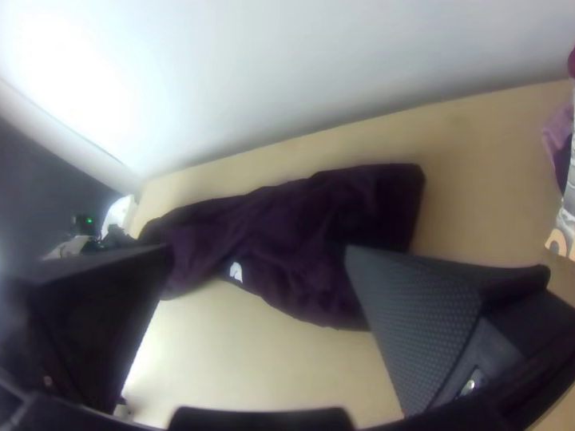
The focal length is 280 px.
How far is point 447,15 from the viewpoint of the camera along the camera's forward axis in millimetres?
287

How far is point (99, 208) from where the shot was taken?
4.859 ft

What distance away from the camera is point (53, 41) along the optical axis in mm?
416

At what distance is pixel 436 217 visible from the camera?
299mm

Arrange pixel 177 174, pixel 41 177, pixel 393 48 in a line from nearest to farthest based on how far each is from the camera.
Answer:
1. pixel 393 48
2. pixel 177 174
3. pixel 41 177

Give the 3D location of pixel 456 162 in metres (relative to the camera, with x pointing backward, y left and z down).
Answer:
(-0.304, -0.222, -0.062)

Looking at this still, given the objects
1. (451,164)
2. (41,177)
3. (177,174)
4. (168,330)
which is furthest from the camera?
(41,177)

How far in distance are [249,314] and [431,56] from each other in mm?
525

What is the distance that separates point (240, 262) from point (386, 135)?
11.43 inches

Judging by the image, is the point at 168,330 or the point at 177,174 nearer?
the point at 168,330

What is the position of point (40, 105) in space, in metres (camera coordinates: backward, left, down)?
(-0.737, 1.049, -0.435)

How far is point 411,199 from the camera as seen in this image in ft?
0.961

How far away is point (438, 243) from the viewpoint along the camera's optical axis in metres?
0.286

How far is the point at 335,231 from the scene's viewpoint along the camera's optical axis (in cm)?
28.7

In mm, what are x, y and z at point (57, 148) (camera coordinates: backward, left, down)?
(-1138, 1322, -351)

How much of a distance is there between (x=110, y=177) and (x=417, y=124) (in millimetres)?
1566

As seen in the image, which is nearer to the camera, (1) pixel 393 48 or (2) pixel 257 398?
(2) pixel 257 398

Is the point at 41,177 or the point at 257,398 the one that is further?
the point at 41,177

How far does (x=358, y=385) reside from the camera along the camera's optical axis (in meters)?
0.269

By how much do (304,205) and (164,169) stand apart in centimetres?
90.8

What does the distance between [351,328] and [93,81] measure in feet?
2.831

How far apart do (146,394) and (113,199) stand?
149.9 centimetres

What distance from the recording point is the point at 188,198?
64.1 cm
